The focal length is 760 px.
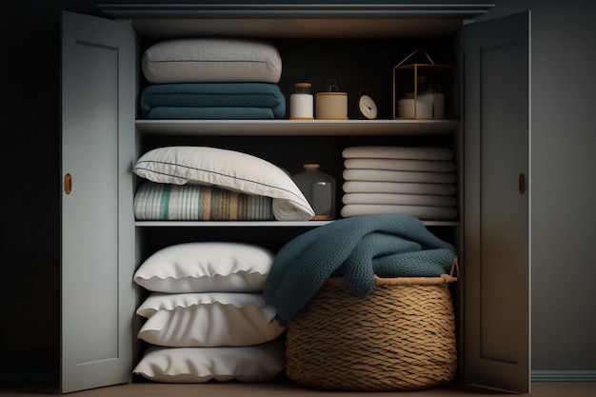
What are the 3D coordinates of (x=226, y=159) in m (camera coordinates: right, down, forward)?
(-0.29, -0.16, 3.11)

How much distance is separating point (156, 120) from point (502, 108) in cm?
142

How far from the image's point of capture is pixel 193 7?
308 centimetres

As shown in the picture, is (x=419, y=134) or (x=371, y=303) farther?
(x=419, y=134)

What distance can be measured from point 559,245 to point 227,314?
151 cm

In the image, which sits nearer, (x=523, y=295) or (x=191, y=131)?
(x=523, y=295)

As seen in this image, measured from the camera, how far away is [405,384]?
116 inches

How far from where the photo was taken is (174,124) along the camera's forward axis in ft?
10.6

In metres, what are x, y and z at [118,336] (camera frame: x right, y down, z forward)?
(-0.74, 0.57, 3.12)

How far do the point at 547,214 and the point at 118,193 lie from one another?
1.87 meters

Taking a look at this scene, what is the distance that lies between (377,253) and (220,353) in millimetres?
785

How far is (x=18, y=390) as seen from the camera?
3.11 m

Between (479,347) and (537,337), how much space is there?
443 millimetres

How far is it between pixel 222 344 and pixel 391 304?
72 cm

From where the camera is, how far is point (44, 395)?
2.99 meters

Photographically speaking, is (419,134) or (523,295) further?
(419,134)

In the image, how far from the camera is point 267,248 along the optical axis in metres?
3.58

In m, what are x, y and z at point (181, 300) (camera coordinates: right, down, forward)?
(-0.47, 0.41, 3.08)

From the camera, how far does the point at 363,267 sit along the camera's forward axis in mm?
2873

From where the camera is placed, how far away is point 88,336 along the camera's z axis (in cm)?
303

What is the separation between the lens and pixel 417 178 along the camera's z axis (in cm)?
329
